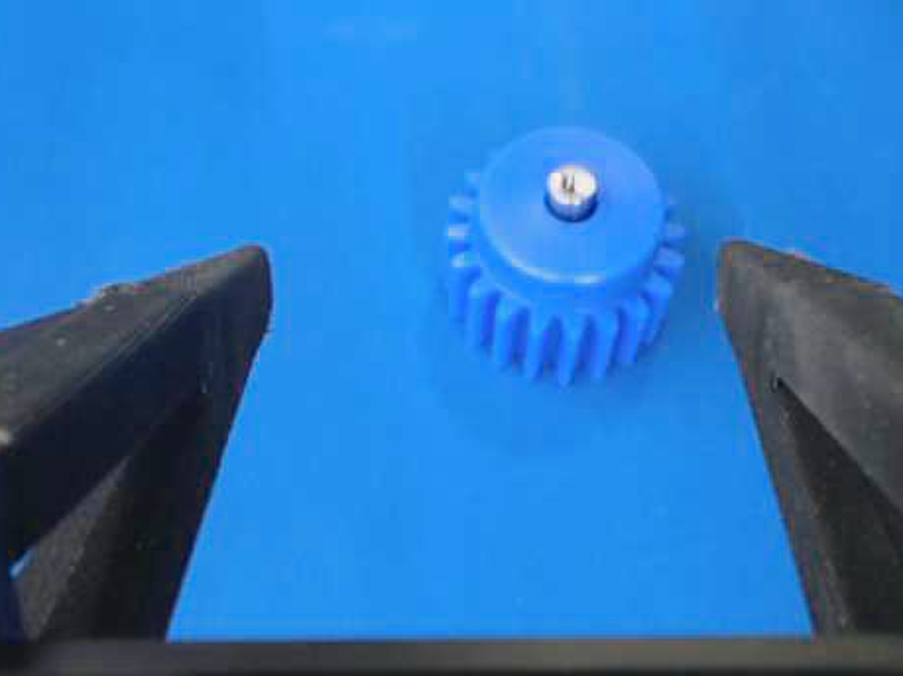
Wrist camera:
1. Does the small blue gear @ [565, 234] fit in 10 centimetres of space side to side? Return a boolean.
true
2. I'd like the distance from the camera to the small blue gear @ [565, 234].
32.5 centimetres
